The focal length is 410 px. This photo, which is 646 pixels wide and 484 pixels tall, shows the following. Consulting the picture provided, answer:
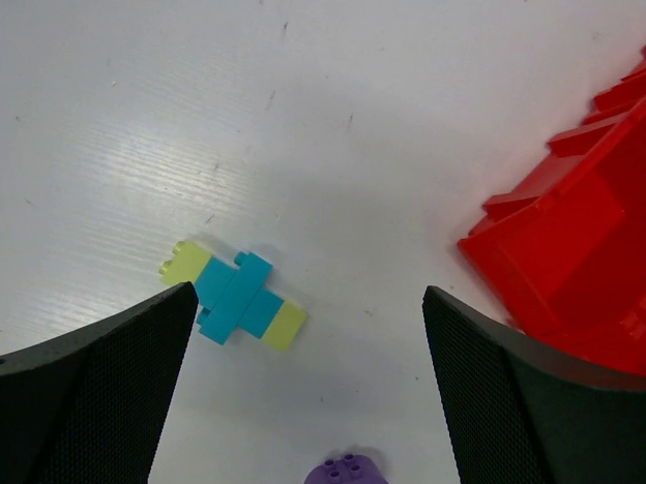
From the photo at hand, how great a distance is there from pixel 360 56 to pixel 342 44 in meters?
0.017

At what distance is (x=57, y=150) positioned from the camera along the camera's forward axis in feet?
0.906

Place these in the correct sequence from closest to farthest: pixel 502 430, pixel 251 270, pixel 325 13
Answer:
pixel 502 430, pixel 251 270, pixel 325 13

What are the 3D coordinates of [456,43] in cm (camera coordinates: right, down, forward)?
(11.4, -17.0, 34.6)

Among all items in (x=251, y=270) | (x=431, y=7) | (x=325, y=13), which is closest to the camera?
(x=251, y=270)

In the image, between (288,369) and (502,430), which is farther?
(288,369)

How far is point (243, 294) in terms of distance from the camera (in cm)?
27.3

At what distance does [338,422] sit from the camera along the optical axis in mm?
320

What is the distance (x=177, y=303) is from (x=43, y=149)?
21.6 cm

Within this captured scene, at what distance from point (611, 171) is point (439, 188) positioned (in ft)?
0.549

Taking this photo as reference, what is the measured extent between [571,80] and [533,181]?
0.120m

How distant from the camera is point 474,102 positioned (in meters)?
0.349

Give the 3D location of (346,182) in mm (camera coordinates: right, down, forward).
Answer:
(18, -47, 322)

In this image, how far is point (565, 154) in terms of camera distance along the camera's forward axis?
350 mm

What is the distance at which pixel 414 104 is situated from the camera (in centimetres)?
33.6

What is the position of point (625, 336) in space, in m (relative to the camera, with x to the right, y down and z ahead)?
(0.221, 0.069, 0.292)

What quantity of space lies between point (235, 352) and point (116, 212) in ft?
0.433

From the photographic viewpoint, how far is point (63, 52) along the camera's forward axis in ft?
0.910

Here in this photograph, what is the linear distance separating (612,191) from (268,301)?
33.8 cm

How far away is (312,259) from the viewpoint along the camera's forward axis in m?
0.316

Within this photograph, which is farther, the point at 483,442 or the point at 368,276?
the point at 368,276

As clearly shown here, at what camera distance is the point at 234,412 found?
302 millimetres

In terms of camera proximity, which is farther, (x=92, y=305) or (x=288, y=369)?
(x=288, y=369)
